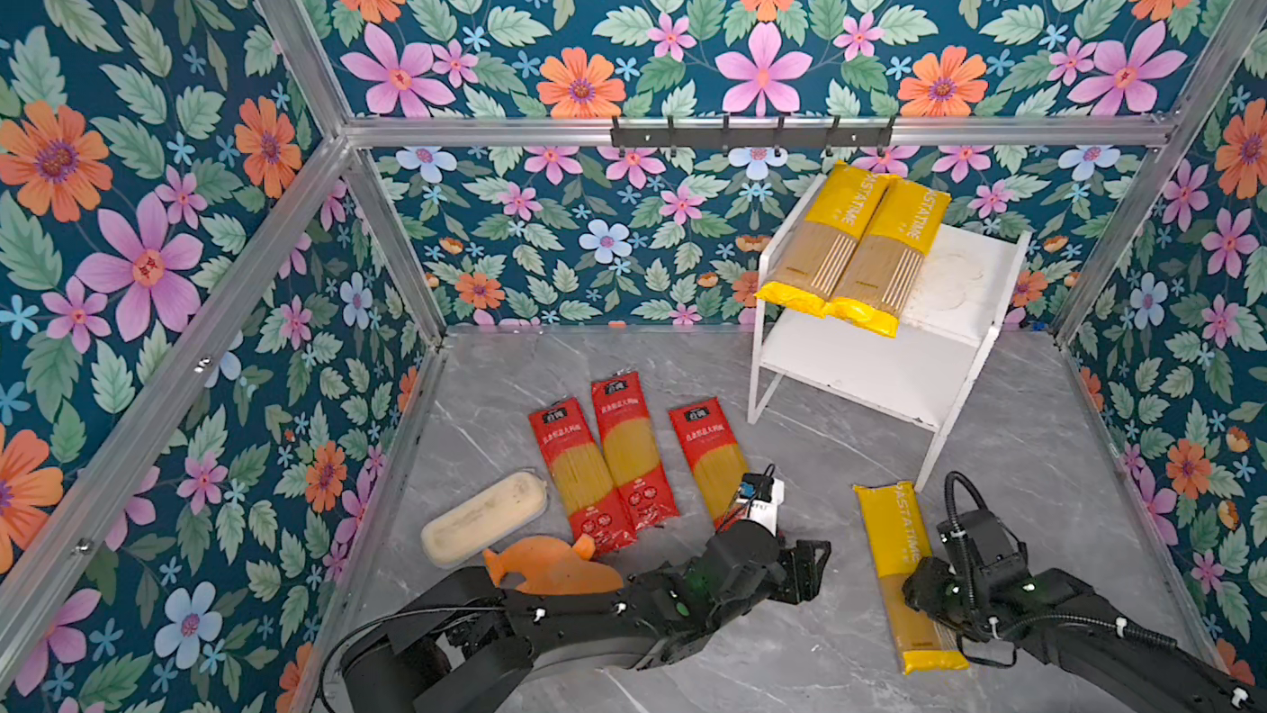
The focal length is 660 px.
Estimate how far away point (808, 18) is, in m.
0.844
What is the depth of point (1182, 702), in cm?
48.5
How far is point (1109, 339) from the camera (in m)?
1.139
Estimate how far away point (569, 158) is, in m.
1.005
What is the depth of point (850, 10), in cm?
83.4
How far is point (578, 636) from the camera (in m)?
0.527
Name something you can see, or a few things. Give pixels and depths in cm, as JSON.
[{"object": "black hook rail", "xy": [725, 138], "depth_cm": 92.7}, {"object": "white two-tier shelf", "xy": [948, 331], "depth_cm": 77.5}]
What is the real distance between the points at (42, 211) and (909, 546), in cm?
99.6
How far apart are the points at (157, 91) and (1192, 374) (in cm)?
131.1
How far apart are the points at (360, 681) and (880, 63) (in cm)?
90.3
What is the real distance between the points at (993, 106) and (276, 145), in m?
0.965
